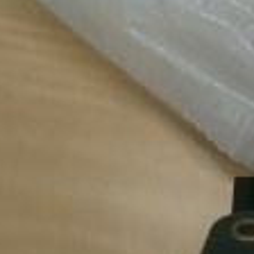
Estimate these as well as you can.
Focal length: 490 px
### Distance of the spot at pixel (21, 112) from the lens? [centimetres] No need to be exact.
Roughly 14 centimetres.

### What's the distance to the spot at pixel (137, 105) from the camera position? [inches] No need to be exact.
Roughly 5 inches from the viewpoint.

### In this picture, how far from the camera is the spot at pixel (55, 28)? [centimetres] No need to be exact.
About 15 centimetres.

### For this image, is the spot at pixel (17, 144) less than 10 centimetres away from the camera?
no

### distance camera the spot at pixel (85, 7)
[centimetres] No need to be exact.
Roughly 14 centimetres from the viewpoint.

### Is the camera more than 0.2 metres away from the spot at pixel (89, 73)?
no

